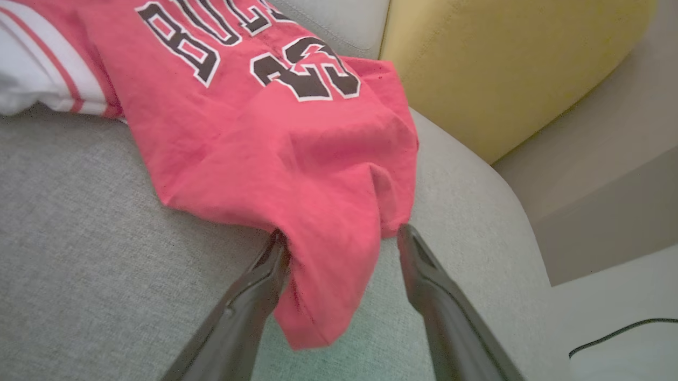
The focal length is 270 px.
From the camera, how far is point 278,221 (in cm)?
10.5

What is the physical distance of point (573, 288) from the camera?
56.5 cm

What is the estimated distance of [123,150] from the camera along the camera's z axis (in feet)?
0.483

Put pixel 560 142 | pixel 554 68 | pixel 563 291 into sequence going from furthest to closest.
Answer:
pixel 563 291, pixel 560 142, pixel 554 68

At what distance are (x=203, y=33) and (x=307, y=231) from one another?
166 millimetres

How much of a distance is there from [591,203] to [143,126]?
0.583m

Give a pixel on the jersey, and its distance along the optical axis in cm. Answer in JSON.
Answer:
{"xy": [274, 147], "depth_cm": 12.9}

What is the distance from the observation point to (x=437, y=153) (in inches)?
13.36

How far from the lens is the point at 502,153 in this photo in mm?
562

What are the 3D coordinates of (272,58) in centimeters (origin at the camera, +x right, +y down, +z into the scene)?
(-5.0, -9.9, 20.7)

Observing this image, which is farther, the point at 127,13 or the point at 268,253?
the point at 127,13

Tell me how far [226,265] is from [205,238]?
1.9cm

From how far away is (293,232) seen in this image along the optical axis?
0.106 m

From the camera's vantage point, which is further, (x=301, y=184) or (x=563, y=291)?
(x=563, y=291)

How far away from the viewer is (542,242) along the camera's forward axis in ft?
1.630

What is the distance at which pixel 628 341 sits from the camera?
1.412 feet

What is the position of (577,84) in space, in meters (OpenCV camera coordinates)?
(0.394, -0.176, 0.437)

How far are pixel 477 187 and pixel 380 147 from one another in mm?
224
